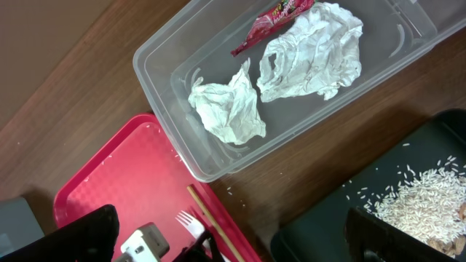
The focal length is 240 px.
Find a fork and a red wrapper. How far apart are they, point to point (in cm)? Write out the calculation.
Fork: pixel (191, 224), depth ≈ 36.8 cm
Red wrapper: pixel (272, 19), depth ≈ 31.6 cm
Offset across the image ≈ 31.8 cm
Depth offset = 36.8 − 31.6 = 5.2 cm
Distance = √(offset across the image² + depth offset²) = √(31.8² + 5.2²) = 32.2 cm
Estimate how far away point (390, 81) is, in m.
0.29
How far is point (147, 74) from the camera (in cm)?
28.4
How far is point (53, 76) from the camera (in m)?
0.47
